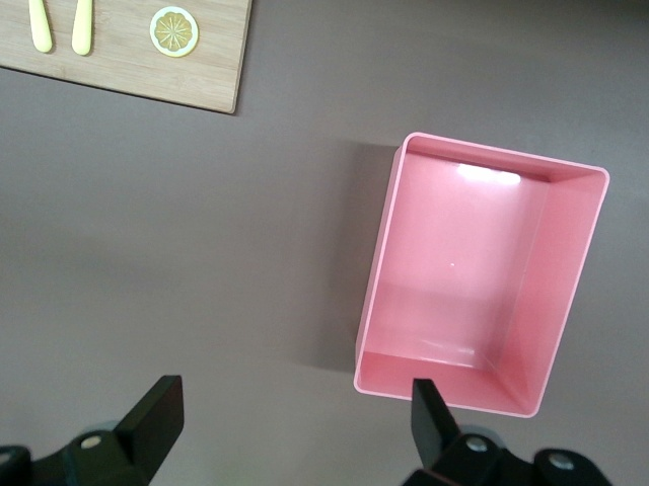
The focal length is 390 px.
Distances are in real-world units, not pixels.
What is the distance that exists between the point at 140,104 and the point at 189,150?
0.086 meters

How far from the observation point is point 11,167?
1.754ft

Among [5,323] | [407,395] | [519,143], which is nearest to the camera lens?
[407,395]

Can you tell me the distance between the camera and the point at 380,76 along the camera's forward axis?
0.517 meters

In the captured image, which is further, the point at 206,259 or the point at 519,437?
the point at 519,437

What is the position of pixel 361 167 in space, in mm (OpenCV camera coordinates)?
(47, -106, 538)

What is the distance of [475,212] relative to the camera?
1.803 ft

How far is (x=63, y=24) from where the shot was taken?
49.7cm

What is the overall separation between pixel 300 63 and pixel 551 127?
0.349 meters

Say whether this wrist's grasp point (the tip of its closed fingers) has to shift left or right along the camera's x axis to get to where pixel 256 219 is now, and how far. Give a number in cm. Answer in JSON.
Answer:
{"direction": "left", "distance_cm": 8.8}

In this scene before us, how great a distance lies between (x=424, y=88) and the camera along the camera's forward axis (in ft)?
1.706

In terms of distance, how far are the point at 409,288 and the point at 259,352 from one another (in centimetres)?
24.2

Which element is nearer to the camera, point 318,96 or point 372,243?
point 318,96

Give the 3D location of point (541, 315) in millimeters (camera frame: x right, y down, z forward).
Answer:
(284, 94, 516)

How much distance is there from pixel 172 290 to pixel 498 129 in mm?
509

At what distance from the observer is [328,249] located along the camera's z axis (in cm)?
55.9

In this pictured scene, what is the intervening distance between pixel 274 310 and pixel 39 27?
1.559 ft

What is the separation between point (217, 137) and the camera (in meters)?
0.530

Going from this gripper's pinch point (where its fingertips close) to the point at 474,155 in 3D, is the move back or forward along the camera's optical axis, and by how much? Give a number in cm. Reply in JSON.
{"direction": "forward", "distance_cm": 32.9}

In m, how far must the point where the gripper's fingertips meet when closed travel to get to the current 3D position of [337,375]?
0.453

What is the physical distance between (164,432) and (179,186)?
0.457 metres

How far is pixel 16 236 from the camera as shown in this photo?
1.811 ft

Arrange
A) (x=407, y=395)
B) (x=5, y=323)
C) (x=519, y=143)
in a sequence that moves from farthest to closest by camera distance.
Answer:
(x=5, y=323), (x=519, y=143), (x=407, y=395)

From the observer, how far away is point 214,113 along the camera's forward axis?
524mm

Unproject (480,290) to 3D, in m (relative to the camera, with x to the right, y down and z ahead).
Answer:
(0.223, 0.066, 0.570)

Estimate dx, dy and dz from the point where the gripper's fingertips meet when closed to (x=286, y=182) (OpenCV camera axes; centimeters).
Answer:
(-4.5, -14.5, 37.8)

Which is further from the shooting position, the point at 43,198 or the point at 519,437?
the point at 519,437
